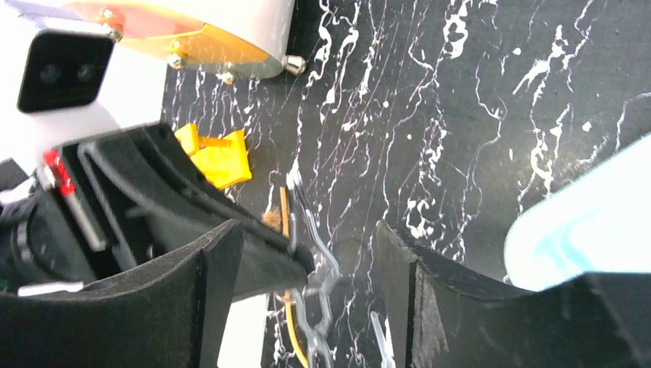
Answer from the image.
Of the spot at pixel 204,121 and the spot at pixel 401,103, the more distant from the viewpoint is the spot at pixel 204,121.
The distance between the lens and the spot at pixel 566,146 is 282mm.
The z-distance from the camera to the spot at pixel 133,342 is 64mm.
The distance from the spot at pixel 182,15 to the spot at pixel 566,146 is 350mm.
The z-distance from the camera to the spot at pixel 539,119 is 294mm.
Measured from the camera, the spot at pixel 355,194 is 404mm away.
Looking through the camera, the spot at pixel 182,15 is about 286mm away.
